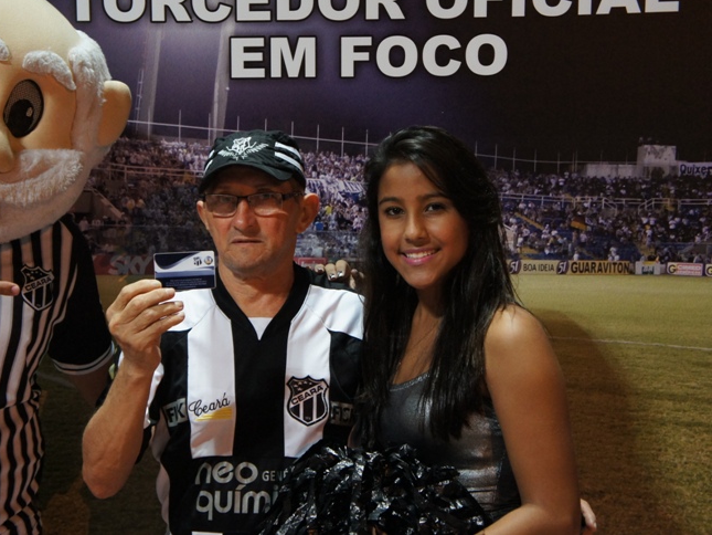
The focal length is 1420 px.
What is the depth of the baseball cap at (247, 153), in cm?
221.0
